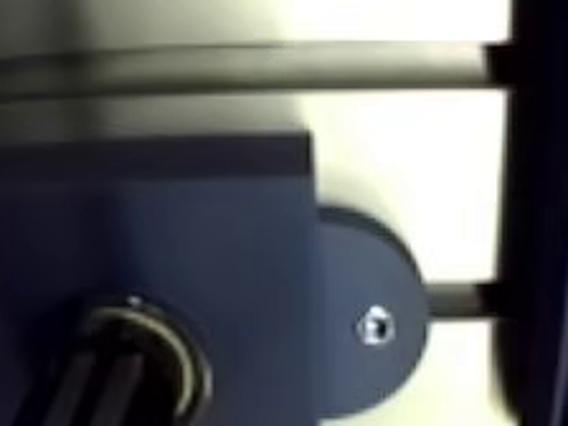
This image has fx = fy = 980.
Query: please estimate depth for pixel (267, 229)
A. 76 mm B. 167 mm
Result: B. 167 mm
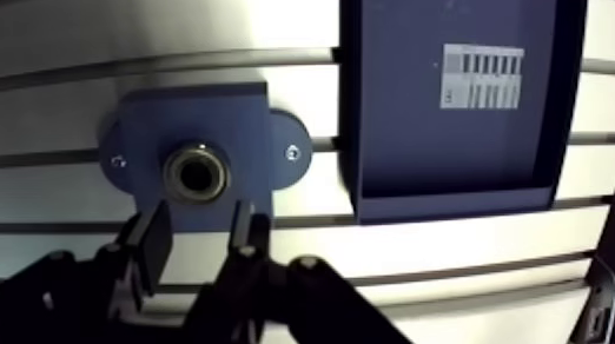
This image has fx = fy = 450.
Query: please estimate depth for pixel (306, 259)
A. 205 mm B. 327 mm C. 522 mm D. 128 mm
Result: D. 128 mm
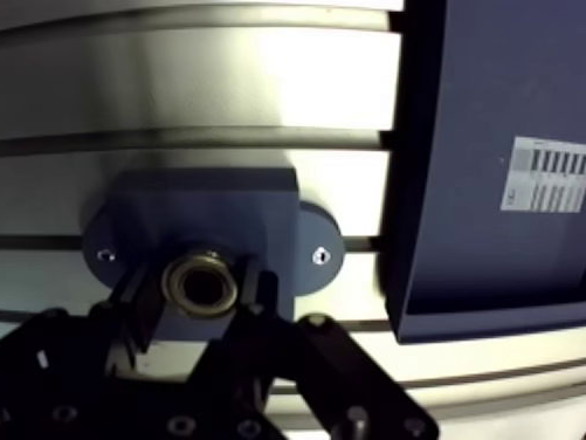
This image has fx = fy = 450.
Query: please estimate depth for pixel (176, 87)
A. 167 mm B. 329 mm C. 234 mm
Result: A. 167 mm
